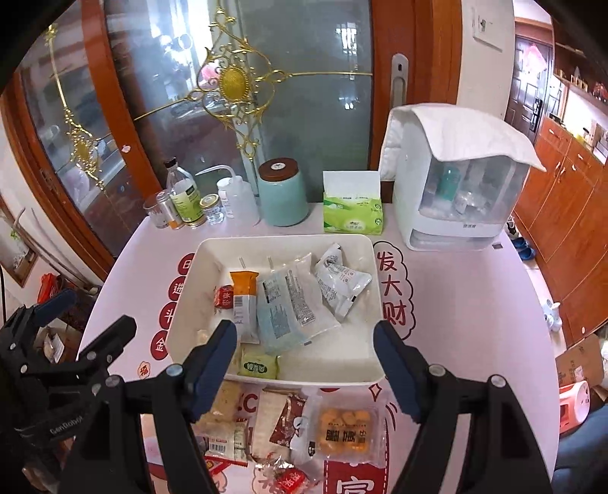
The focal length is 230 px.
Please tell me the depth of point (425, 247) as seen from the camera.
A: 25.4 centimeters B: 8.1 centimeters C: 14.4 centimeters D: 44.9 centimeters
D
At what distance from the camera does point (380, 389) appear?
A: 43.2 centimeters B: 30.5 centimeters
B
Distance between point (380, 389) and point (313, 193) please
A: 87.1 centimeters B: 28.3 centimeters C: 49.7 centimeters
C
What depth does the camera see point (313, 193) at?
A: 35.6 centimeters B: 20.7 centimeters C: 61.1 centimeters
C
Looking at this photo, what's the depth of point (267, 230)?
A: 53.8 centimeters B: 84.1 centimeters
A
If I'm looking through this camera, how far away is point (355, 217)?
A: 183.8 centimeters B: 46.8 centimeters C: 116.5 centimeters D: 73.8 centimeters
B
